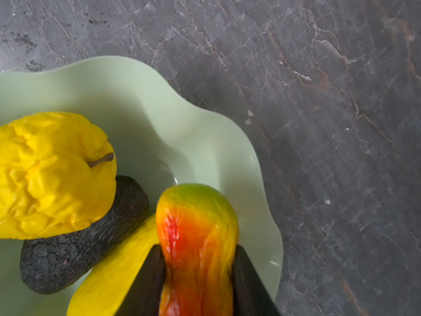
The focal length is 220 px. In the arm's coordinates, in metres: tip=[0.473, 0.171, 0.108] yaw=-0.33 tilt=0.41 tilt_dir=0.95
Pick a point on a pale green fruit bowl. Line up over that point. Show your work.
Pale green fruit bowl: pixel (102, 73)
Where the gripper would land: (197, 254)
Gap right in the image ≈ -0.047 m
Gap up in the image ≈ 0.078 m
Image right, in the arm's axes = (cos(yaw), sin(yaw)) = (cos(-0.33), sin(-0.33)) = (0.946, -0.324)
Image up, in the arm's axes = (-sin(yaw), cos(yaw)) = (0.324, 0.946)
Move = gap right · image right + gap up · image up = -0.047 · (0.946, -0.324) + 0.078 · (0.324, 0.946) = (-0.019, 0.089) m
New position = tip + move = (0.473, 0.171) + (-0.019, 0.089) = (0.454, 0.260) m
Distance to move = √((-0.019)² + 0.089²) = 0.091 m
Lined up before the move (within 0.02 m)? 0.091 ≥ 0.02, so no
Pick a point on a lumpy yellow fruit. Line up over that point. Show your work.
Lumpy yellow fruit: pixel (32, 173)
Where the gripper would land: (197, 254)
Gap right in the image ≈ -0.071 m
Gap up in the image ≈ 0.033 m
Image right, in the arm's axes = (cos(yaw), sin(yaw)) = (cos(-0.33), sin(-0.33)) = (0.946, -0.324)
Image up, in the arm's axes = (-sin(yaw), cos(yaw)) = (0.324, 0.946)
Move = gap right · image right + gap up · image up = -0.071 · (0.946, -0.324) + 0.033 · (0.324, 0.946) = (-0.056, 0.054) m
New position = tip + move = (0.473, 0.171) + (-0.056, 0.054) = (0.417, 0.225) m
Distance to move = √((-0.056)² + 0.054²) = 0.078 m
Lined up before the move (within 0.02 m)? 0.078 ≥ 0.02, so no
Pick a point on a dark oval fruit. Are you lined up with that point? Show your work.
Dark oval fruit: pixel (75, 249)
Where the gripper would land: (197, 254)
Gap right in the image ≈ -0.071 m
Gap up in the image ≈ -0.022 m (measured parallel to the ground, though from here the point appears above the landing spot)
Image right, in the arm's axes = (cos(yaw), sin(yaw)) = (cos(-0.33), sin(-0.33)) = (0.946, -0.324)
Image up, in the arm's axes = (-sin(yaw), cos(yaw)) = (0.324, 0.946)
Move = gap right · image right + gap up · image up = -0.071 · (0.946, -0.324) + (-0.022) · (0.324, 0.946) = (-0.074, 0.002) m
New position = tip + move = (0.473, 0.171) + (-0.074, 0.002) = (0.399, 0.173) m
Distance to move = √((-0.074)² + 0.002²) = 0.074 m
Lined up (within 0.02 m)? 0.074 ≥ 0.02, so no
